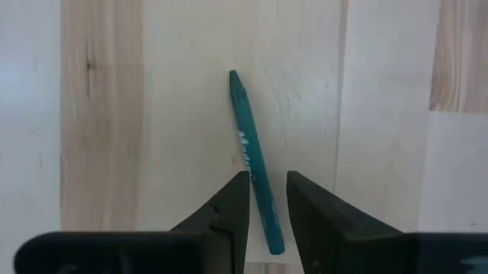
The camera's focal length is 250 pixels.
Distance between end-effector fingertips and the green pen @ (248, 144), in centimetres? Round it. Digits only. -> 2
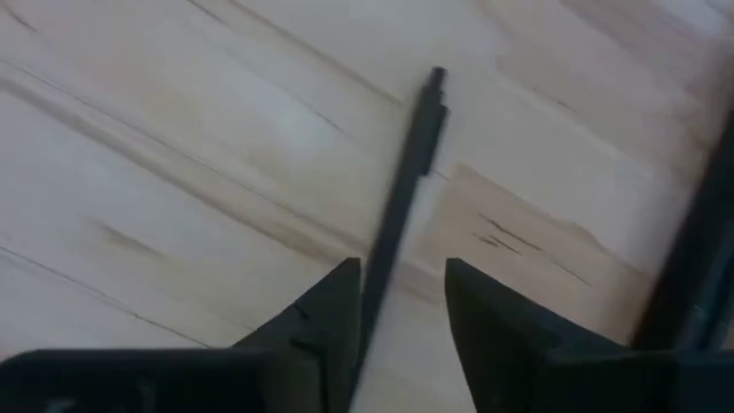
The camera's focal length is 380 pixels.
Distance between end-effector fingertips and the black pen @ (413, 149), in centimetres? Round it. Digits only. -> 6
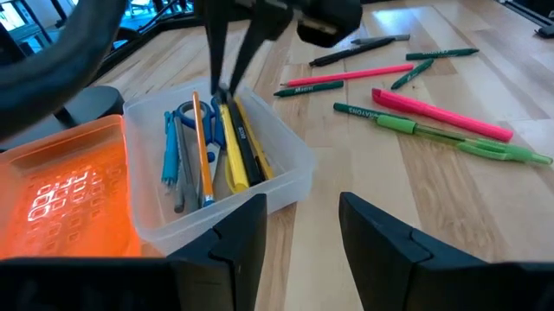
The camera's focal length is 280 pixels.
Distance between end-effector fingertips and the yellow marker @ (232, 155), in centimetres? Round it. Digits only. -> 15
